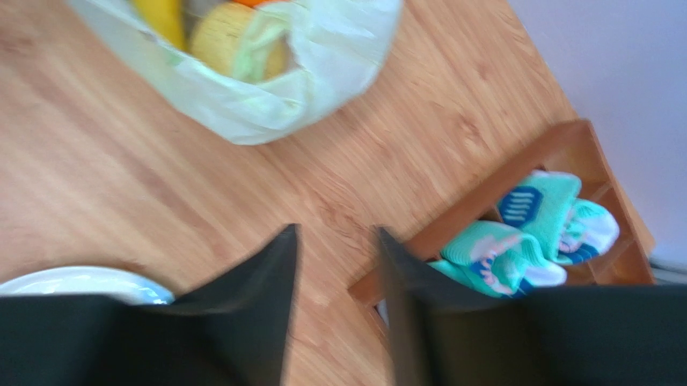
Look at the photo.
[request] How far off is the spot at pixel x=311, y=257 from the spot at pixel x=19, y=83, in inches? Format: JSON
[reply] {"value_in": 11.0}
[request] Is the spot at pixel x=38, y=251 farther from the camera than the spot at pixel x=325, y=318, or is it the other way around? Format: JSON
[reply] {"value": "spot at pixel x=325, y=318"}
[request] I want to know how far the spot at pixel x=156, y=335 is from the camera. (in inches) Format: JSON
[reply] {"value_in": 1.6}
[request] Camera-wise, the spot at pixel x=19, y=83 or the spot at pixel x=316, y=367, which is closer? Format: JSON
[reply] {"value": "spot at pixel x=19, y=83"}
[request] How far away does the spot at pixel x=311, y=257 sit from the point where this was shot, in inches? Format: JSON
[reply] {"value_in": 13.8}
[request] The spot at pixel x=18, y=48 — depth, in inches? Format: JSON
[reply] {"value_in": 10.5}
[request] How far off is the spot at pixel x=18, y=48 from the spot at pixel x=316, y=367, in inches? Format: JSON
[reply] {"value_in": 15.0}
